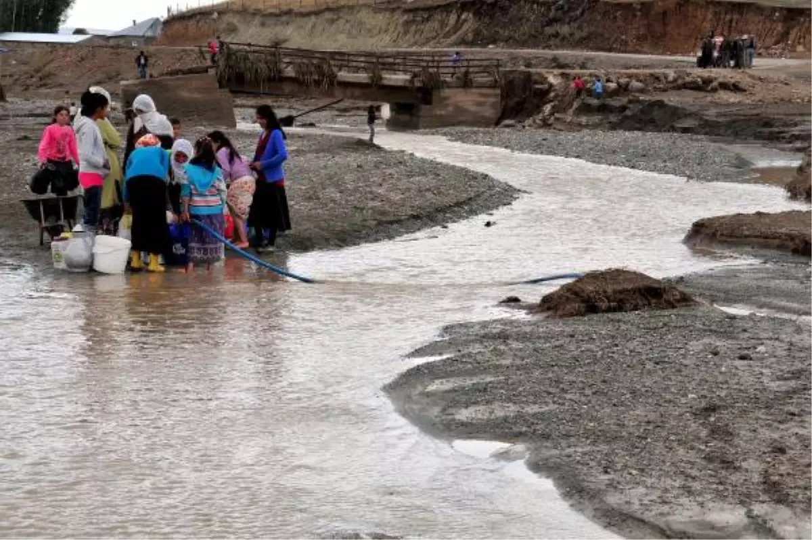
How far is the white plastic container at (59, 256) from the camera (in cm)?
1302.3
